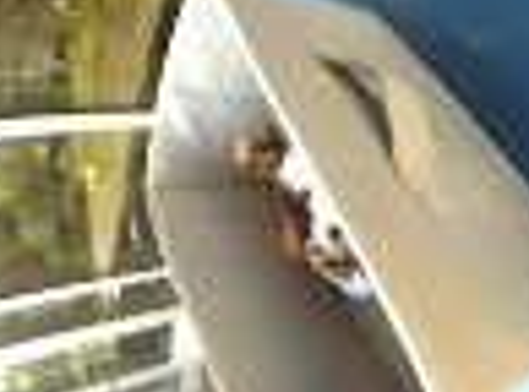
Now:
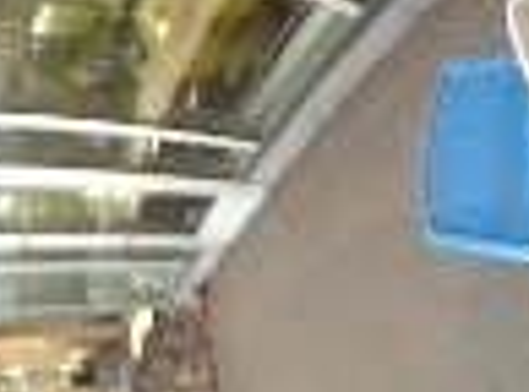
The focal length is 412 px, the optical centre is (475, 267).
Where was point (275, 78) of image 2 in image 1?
hidden
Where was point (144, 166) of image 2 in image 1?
[112, 313]
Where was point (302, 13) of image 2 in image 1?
hidden
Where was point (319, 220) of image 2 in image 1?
hidden
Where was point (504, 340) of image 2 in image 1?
hidden
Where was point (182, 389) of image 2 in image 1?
out of view
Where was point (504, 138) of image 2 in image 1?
hidden
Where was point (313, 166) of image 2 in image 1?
hidden
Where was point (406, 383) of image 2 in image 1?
out of view
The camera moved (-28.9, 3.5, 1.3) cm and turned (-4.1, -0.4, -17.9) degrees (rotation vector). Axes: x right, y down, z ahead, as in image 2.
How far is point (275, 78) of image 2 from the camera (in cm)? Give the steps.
In image 1: hidden, so can't triangulate
Depth ≈ 192.2 cm
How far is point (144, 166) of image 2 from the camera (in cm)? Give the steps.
In image 1: (112, 313)
Lens distortion: too large to triangulate
Depth ≈ 200.3 cm
